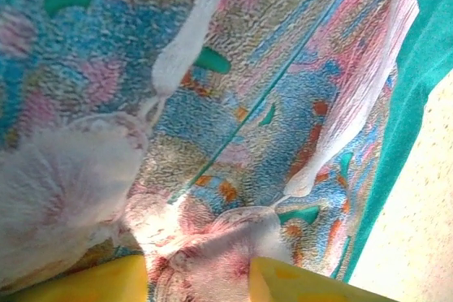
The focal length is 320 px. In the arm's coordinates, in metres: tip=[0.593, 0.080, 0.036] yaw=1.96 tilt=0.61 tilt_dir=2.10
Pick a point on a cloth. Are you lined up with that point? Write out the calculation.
Cloth: pixel (36, 50)
Where the gripper would land if it went straight down: (190, 264)
Offset right in the picture ≈ -0.032 m
Offset up in the picture ≈ 0.063 m
Picture right, in the arm's axes = (cos(yaw), sin(yaw)) = (cos(1.96), sin(1.96)) = (-0.379, 0.925)
Picture up, in the arm's axes = (-sin(yaw), cos(yaw)) = (-0.925, -0.379)
Move = offset right × picture right + offset up × picture up = -0.032 × (-0.379, 0.925) + 0.063 × (-0.925, -0.379) = (-0.046, -0.053) m
New position = tip + move = (0.593, 0.080) + (-0.046, -0.053) = (0.547, 0.027) m
Length of the move = √((-0.046)² + (-0.053)²) = 0.070 m
Lined up (within 0.02 m)? 0.070 ≥ 0.02, so no
